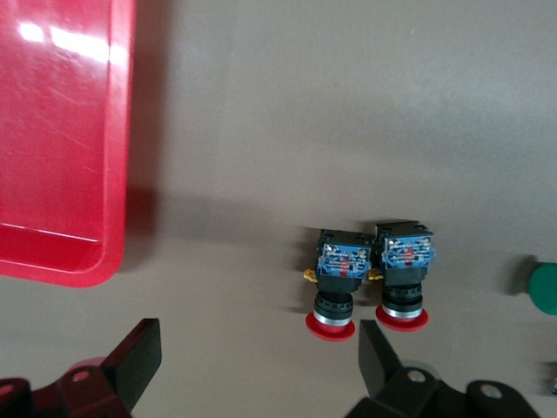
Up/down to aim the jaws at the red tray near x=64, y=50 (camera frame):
up
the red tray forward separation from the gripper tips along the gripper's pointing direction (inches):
2.5
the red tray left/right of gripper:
left
